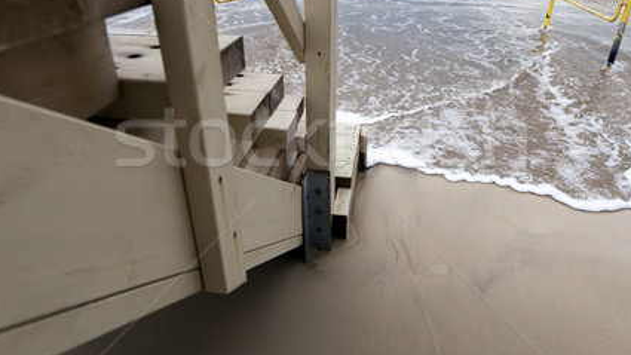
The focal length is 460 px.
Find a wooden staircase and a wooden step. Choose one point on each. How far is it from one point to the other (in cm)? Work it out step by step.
Wooden staircase: pixel (247, 115), depth ≈ 209.8 cm
Wooden step: pixel (152, 73), depth ≈ 174.3 cm
Offset in the image plane ≈ 33.4 cm
Depth offset = 209.8 - 174.3 = 35.5 cm
Straight-line distance = sqrt(offset in the image plane^2 + depth offset^2) = sqrt(33.4^2 + 35.5^2) = 48.7 cm
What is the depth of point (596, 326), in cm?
262.5
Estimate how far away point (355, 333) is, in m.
2.594
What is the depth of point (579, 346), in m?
2.527
